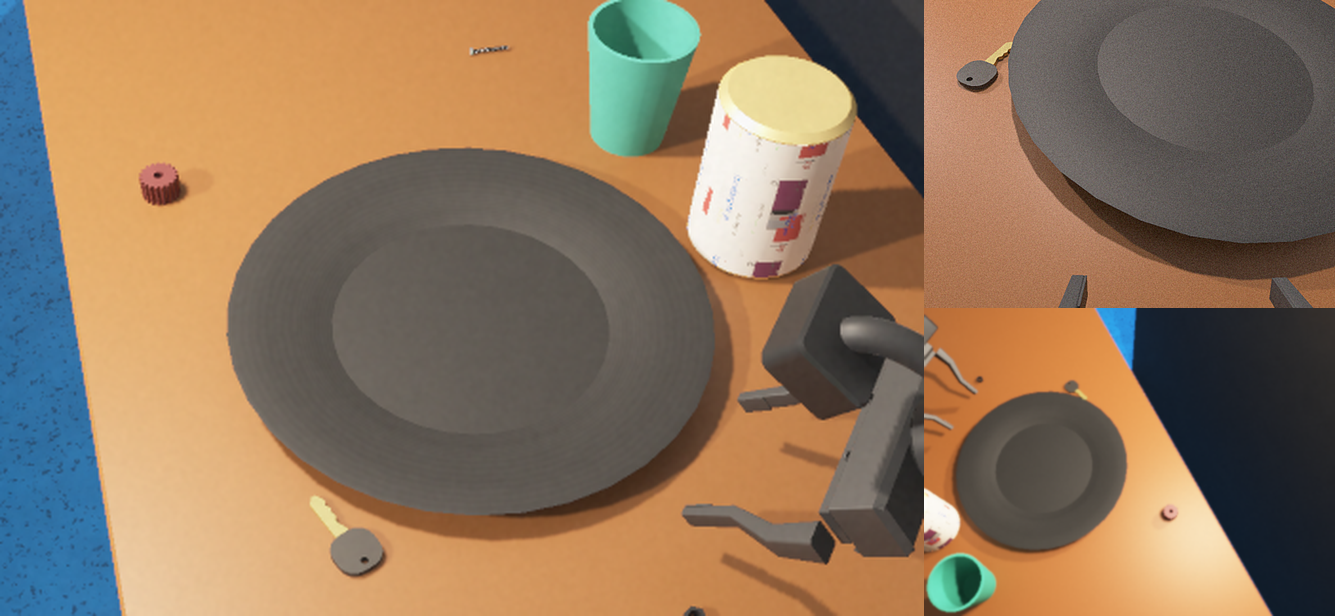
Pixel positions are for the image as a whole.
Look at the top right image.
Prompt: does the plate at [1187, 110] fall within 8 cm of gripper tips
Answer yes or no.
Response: no

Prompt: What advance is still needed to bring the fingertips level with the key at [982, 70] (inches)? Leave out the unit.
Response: 4.4

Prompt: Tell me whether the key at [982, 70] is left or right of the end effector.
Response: left

